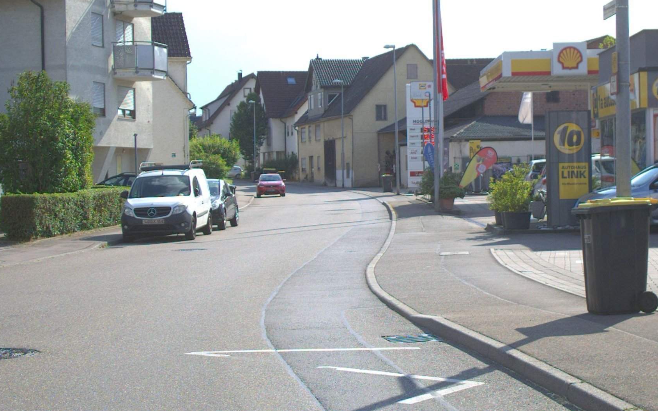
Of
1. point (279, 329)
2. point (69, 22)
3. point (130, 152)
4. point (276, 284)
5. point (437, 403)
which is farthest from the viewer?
point (130, 152)

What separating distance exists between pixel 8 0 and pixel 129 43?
5.83 m

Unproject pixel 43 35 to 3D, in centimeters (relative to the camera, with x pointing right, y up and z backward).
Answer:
(-1102, 651, -5144)

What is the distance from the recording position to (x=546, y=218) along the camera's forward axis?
3149 cm

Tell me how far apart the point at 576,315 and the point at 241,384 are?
4.16m

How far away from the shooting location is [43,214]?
1217 inches

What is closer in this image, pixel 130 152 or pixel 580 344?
pixel 580 344

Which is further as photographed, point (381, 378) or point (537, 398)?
point (381, 378)

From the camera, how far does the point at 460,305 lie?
1414 centimetres

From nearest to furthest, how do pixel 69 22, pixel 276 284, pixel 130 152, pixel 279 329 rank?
pixel 279 329, pixel 276 284, pixel 69 22, pixel 130 152

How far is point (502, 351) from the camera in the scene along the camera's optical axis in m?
10.6

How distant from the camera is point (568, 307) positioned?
1344 cm

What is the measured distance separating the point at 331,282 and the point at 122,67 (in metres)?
38.3

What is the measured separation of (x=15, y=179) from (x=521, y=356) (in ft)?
94.2

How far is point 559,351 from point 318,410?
2.43 metres

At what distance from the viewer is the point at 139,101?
56879 mm

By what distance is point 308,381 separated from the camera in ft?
31.2

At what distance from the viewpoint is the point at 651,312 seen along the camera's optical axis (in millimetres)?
12392

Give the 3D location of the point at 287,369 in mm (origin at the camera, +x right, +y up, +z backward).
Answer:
(-320, -1240, -10177)

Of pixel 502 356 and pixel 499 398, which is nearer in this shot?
pixel 499 398

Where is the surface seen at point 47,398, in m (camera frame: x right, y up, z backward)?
(-1.88, -1.29, -8.93)

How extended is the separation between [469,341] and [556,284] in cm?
457

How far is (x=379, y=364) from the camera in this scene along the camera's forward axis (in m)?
10.4
